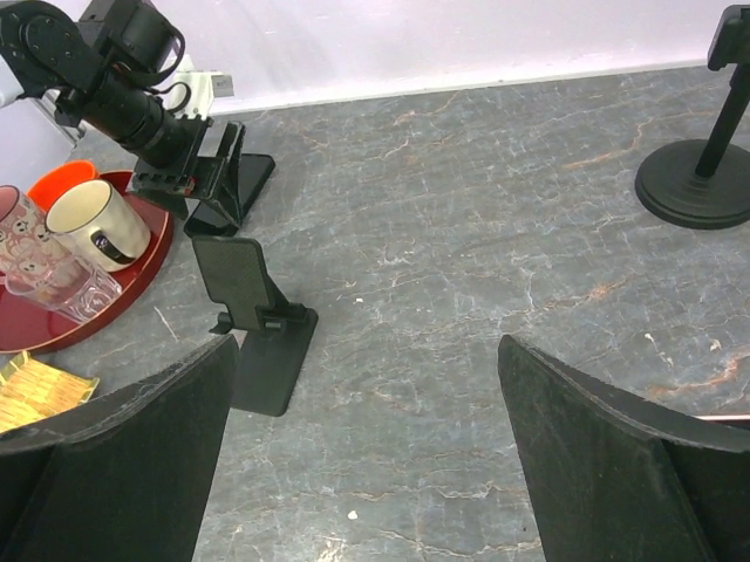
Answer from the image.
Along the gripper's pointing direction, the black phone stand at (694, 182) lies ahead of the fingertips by 11 in.
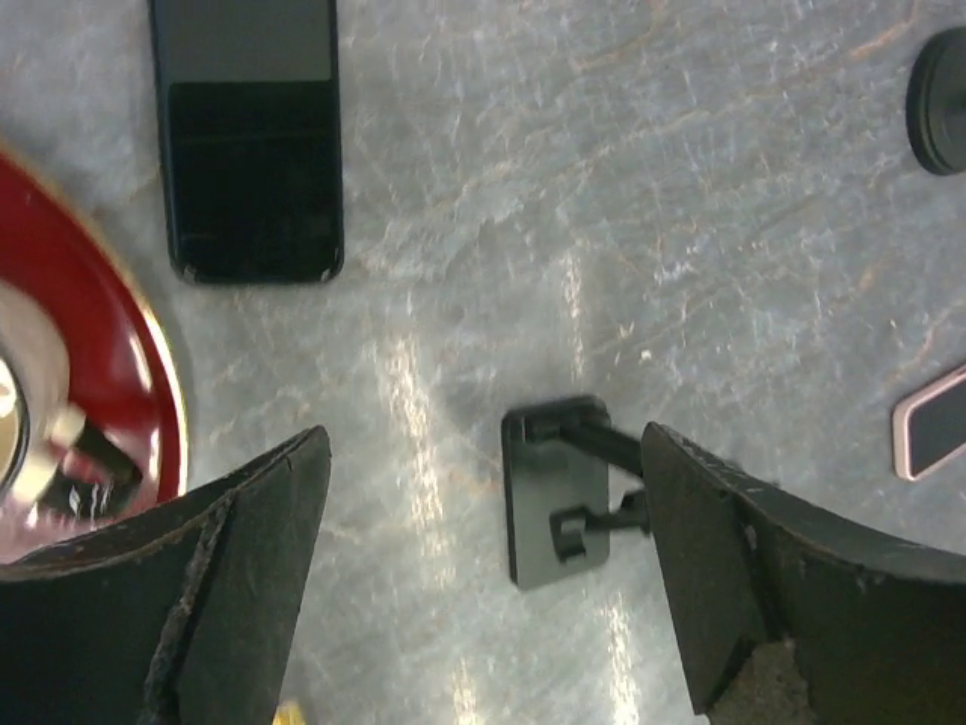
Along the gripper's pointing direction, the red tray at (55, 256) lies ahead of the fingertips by 4 in.
